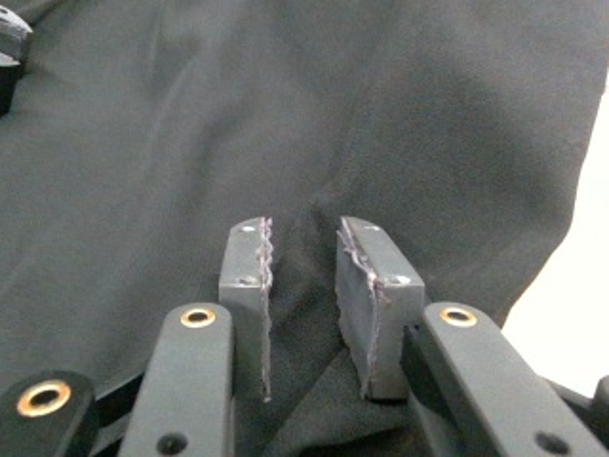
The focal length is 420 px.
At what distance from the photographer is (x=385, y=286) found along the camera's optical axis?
0.071m

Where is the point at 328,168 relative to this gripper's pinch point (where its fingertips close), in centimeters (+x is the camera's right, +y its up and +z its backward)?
(0.8, 2.4, -0.9)

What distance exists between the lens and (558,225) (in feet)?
0.343

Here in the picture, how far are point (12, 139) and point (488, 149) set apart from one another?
0.153 m

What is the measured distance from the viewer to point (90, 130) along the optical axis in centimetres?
13.8

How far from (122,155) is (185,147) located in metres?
0.023

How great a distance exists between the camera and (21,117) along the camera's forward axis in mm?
146

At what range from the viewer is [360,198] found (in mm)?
109

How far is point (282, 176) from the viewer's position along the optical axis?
122 millimetres

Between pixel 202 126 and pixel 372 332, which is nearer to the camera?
pixel 372 332

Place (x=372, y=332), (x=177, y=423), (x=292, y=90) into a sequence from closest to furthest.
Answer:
1. (x=177, y=423)
2. (x=372, y=332)
3. (x=292, y=90)

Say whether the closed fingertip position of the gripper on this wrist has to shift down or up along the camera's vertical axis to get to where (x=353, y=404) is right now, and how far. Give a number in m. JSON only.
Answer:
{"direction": "down", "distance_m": 0.028}

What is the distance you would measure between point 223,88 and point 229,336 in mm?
105

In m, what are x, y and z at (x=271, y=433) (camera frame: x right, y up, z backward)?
(-0.007, -0.041, -0.083)

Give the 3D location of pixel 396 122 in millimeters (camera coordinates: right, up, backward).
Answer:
(25, 29, -115)

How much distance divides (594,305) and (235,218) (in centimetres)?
10.1

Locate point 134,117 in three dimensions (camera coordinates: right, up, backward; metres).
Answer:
(-0.061, 0.040, -0.142)

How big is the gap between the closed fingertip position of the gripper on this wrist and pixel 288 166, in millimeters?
28

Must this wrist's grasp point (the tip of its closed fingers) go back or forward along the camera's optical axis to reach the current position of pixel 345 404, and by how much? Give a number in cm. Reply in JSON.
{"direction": "back", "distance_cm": 3.0}

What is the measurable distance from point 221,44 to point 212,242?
86mm

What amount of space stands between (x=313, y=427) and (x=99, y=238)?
77 millimetres

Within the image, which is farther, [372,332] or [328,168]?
[328,168]

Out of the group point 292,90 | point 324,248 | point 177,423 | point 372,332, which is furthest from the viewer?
point 292,90

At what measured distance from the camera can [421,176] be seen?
10.8cm

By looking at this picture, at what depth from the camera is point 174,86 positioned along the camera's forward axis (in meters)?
0.146

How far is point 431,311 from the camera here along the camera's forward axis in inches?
2.76

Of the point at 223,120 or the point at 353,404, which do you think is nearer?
the point at 353,404
